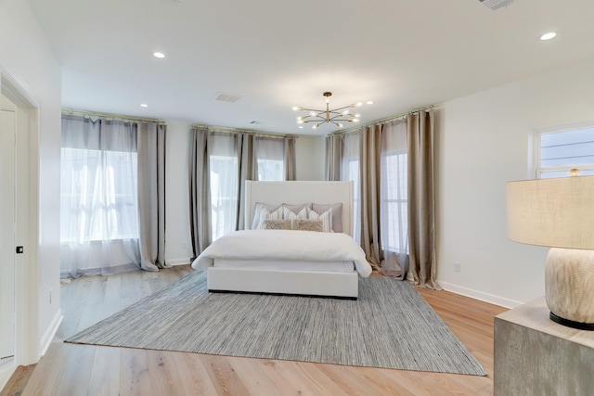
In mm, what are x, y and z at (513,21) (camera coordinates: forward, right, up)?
(2025, 1579, 1285)

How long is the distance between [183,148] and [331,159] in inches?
114

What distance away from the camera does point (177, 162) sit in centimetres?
504

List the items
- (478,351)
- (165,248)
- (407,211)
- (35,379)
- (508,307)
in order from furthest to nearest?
(165,248) → (407,211) → (508,307) → (478,351) → (35,379)

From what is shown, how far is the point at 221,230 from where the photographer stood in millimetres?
5367

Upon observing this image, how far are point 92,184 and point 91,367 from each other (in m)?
3.24

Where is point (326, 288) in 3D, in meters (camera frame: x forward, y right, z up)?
(3.36, 0.35, -1.10)

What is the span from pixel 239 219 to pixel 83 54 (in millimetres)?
3426

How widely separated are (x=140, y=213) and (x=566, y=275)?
16.7 feet

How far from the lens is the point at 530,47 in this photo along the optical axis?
2395 mm

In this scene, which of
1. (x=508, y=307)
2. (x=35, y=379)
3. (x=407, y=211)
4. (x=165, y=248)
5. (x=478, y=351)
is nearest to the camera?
(x=35, y=379)

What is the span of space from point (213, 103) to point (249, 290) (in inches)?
103

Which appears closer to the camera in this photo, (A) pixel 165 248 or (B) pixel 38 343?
(B) pixel 38 343

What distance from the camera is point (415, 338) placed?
247 cm

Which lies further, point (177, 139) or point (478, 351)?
point (177, 139)

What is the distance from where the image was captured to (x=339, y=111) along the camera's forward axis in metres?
4.29

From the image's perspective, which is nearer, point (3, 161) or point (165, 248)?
point (3, 161)

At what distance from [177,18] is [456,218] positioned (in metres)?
3.80

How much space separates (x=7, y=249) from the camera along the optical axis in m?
2.05

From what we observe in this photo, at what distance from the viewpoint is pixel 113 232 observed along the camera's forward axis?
4566 millimetres

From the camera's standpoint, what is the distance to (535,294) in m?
2.96

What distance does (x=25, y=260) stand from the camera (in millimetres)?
2021

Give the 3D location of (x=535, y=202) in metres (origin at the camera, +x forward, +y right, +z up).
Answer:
(1.10, 0.94, -0.02)
